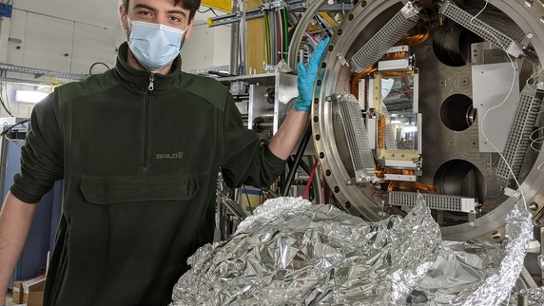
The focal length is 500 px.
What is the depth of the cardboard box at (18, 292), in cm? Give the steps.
Edge pixels: (18, 280), (18, 304)
Actual size: about 16.0 cm
Size in pixels = 304 - 280 = 24 px
Distance = focal length * actual size / size in pixels = 500 * 16.0 / 24 = 333.3 cm
